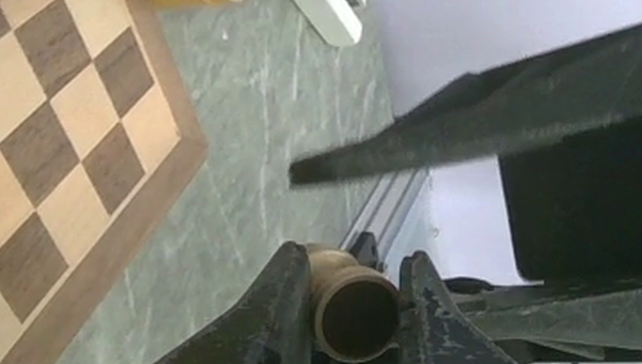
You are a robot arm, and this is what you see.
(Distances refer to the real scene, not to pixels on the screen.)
Prompt: Judging from the image, how far is the spot at pixel (200, 70) from the spot at pixel (131, 318)? Reply in plain English.
Response: About 14.5 cm, straight-line.

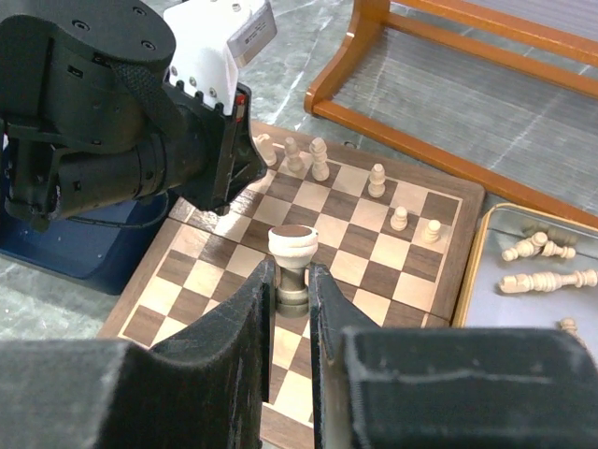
Prompt: Judging from the image, how far is the spot at pixel (268, 287) from the spot at pixel (42, 166)? Reply in plain English.
Response: About 16.0 cm, straight-line.

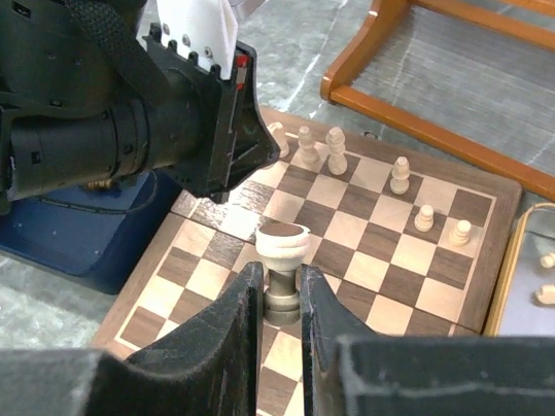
Prompt: Judging from the image, how far is the spot at pixel (162, 115) from the spot at pixel (449, 114)? Reply in plain English.
Response: About 32.4 cm, straight-line.

